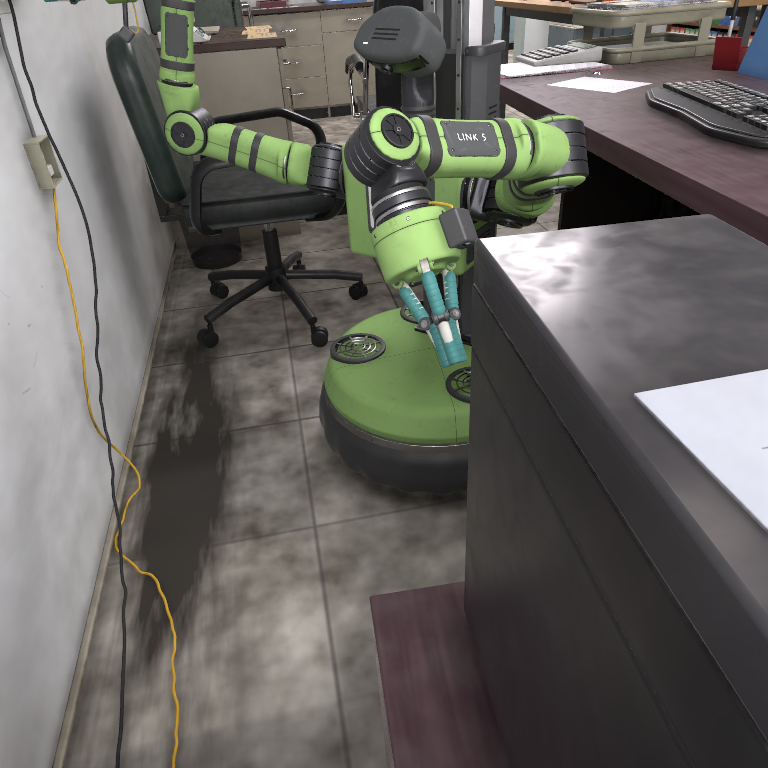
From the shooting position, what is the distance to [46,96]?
141.1cm

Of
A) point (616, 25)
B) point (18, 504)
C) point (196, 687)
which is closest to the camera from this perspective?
point (18, 504)

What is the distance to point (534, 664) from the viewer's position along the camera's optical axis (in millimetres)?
410

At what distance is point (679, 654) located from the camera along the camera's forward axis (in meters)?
0.221

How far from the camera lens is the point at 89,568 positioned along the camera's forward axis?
4.028 feet

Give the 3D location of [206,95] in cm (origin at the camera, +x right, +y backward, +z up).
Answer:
(-71.8, -248.6, 116.7)

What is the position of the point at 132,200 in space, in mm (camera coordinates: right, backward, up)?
(-865, -2114, 631)

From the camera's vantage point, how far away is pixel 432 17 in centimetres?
104.8

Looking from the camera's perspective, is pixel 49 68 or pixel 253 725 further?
pixel 49 68

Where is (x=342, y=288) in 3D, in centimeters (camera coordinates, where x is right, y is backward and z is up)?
(-15.9, -235.7, 36.6)

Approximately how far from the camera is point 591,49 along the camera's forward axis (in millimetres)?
1620

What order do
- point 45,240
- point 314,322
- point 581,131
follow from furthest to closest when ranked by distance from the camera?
1. point 314,322
2. point 45,240
3. point 581,131

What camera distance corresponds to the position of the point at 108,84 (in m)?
2.030

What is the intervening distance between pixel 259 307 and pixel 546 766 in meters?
2.007

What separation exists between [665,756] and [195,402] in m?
1.670

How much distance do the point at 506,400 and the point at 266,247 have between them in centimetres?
180.8

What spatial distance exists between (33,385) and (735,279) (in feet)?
3.678

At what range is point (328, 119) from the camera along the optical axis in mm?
5056

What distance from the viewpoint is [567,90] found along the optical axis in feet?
4.490

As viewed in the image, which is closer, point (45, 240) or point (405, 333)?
point (45, 240)

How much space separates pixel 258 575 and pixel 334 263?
5.206 feet

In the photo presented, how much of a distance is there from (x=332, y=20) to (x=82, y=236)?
13.167ft

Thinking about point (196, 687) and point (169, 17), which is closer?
point (196, 687)
